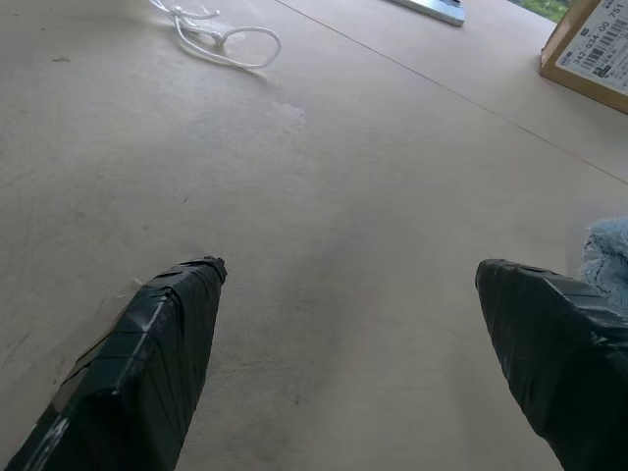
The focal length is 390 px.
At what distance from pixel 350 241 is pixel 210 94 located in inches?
4.84

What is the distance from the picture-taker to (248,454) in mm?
109

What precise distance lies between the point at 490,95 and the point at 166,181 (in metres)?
0.279

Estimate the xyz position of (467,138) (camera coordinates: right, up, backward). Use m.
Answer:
(0.108, 0.066, -0.264)

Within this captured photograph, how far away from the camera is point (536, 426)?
73 mm

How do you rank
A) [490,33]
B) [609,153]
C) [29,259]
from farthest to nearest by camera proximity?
[490,33], [609,153], [29,259]

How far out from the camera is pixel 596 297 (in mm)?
68

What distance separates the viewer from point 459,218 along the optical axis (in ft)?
0.669

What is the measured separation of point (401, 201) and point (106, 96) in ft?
0.532

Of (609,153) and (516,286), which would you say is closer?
(516,286)

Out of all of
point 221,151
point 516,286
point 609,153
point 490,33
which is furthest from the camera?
point 490,33

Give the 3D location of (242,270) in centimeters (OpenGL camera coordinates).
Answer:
(-2.6, -1.4, -15.0)

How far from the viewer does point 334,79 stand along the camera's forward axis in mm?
272

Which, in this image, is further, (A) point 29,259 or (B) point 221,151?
(B) point 221,151

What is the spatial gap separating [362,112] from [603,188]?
179 millimetres

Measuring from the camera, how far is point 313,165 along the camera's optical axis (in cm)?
20.4

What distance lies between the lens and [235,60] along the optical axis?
0.253 m

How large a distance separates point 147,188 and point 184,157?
0.089 feet

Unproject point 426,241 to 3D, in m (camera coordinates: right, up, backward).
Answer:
(0.056, -0.003, -0.186)

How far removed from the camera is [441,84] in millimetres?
312

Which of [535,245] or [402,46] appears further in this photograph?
[402,46]

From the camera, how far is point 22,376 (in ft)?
0.354

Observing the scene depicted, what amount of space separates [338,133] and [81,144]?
133 millimetres
